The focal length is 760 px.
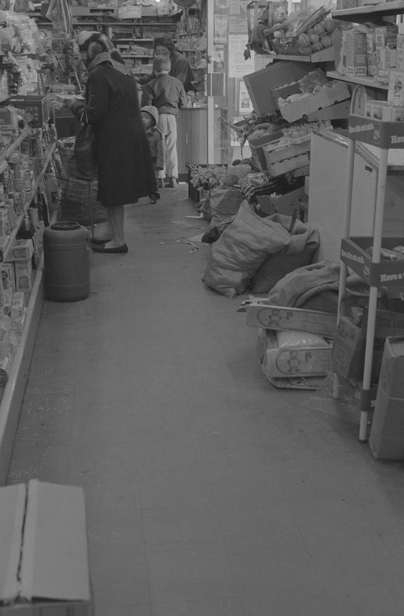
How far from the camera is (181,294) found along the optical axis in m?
6.05

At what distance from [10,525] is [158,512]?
110cm

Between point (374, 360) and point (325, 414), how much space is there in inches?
17.8

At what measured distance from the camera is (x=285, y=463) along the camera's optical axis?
3476 mm

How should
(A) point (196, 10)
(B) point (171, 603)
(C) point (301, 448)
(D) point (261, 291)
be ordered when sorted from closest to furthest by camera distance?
(B) point (171, 603) < (C) point (301, 448) < (D) point (261, 291) < (A) point (196, 10)

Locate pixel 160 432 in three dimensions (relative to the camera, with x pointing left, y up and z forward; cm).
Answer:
(21, -62, 378)

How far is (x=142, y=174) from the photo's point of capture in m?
7.02

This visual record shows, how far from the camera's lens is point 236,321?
5.42 m

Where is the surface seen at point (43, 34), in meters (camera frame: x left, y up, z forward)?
(1.90, 3.27, 8.98)

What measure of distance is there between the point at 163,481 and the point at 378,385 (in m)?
1.05

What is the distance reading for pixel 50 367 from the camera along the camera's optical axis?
15.1 ft

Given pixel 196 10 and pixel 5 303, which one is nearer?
pixel 5 303

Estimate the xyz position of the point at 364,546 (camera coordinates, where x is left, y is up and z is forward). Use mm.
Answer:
(-616, -901, 2883)

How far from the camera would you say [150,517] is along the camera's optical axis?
3054 millimetres

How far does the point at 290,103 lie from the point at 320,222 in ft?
4.33

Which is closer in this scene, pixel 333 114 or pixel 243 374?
pixel 243 374

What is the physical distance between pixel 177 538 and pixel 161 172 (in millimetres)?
8338

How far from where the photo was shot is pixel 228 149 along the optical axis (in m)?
10.8

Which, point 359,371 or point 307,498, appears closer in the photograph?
point 307,498

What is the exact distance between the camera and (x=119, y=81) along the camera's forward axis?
6.70 m

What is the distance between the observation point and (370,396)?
11.9 ft

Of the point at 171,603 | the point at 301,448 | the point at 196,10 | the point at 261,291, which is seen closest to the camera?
the point at 171,603

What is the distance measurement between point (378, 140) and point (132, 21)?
9759mm
